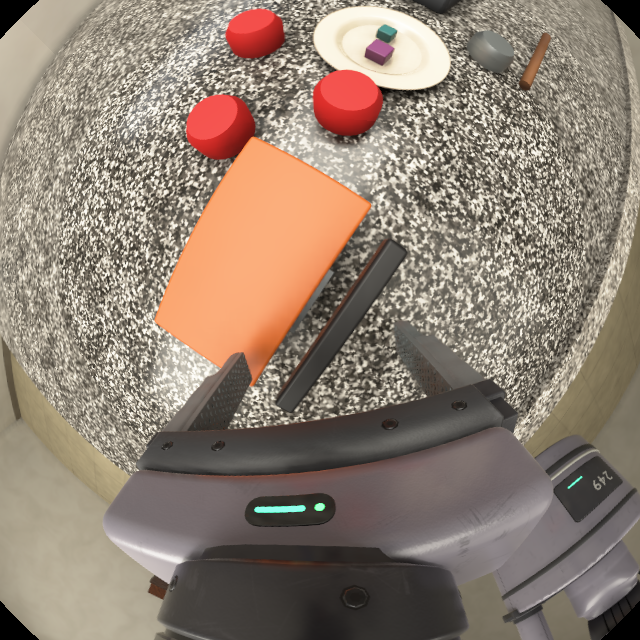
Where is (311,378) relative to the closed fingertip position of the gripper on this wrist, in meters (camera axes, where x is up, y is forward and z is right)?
(-0.016, -0.014, -0.006)

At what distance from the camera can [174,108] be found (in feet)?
0.68

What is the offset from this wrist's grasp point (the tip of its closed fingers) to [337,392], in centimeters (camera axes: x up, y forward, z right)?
(-6.3, 11.6, 2.1)

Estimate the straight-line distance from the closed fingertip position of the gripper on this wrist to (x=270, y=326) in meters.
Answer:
0.04

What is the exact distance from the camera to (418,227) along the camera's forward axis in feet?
0.82

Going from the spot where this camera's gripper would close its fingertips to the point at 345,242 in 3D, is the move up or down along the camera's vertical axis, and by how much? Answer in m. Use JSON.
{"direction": "up", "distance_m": 0.080}

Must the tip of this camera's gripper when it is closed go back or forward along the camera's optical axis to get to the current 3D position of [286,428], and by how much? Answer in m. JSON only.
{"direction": "back", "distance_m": 0.113}

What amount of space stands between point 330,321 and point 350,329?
0.046 ft

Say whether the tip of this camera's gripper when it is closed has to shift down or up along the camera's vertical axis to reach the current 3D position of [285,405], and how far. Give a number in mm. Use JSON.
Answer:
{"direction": "down", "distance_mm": 38}

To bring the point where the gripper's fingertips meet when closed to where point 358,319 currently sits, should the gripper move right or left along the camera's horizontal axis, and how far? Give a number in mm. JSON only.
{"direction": "right", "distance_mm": 24}

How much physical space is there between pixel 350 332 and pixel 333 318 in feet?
0.05

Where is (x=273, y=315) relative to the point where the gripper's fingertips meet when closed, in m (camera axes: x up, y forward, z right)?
(0.027, 0.011, -0.036)

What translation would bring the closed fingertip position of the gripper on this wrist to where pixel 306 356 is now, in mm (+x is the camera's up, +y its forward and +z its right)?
(0, -14, -9)

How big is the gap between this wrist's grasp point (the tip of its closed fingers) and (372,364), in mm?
125

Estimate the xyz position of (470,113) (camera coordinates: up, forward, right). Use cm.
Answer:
(25.6, 20.5, 18.6)

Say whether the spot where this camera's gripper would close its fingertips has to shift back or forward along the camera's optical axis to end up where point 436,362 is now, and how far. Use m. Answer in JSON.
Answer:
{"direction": "back", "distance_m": 0.075}

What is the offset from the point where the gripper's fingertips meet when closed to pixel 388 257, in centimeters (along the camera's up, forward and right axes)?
(6.2, -3.5, 4.1)

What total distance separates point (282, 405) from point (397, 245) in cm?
13.4

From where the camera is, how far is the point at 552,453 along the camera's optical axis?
0.969ft

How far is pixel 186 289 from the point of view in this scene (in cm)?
19.0
